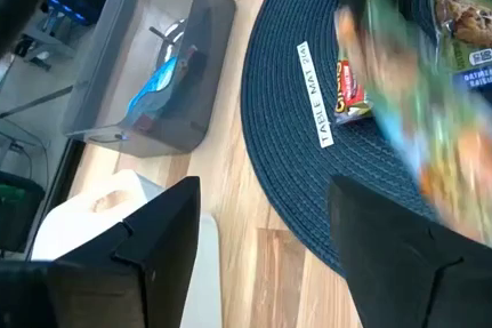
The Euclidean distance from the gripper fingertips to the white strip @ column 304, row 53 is 21 centimeters.
